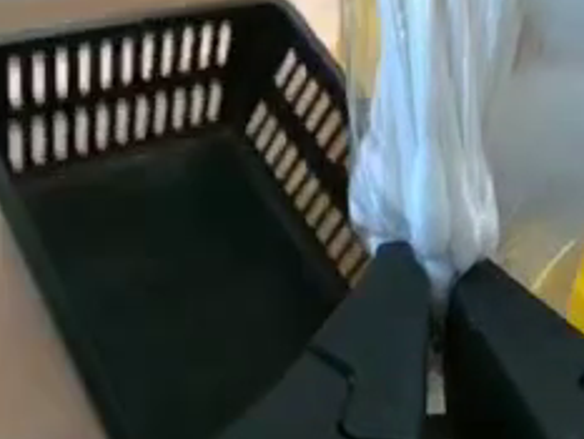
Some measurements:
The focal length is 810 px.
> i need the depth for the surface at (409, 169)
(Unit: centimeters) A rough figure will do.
about 10cm
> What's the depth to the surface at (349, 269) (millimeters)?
about 265mm
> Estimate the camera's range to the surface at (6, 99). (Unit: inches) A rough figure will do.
about 9in
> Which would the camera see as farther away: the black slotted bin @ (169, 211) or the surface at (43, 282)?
the black slotted bin @ (169, 211)
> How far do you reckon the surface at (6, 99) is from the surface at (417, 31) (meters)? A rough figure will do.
about 0.17m
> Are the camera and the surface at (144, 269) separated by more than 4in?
yes
